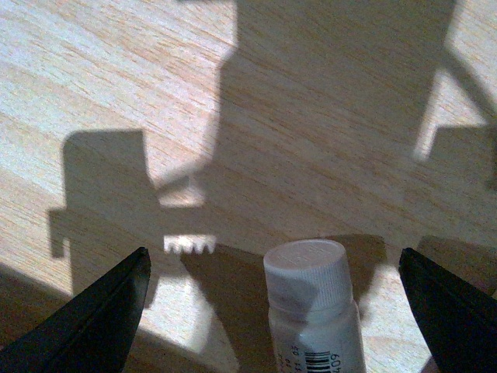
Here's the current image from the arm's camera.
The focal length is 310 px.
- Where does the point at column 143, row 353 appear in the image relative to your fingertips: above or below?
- Below.
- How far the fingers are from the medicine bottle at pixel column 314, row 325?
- About 0.024 m.
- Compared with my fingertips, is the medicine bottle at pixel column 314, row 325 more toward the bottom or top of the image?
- Bottom.
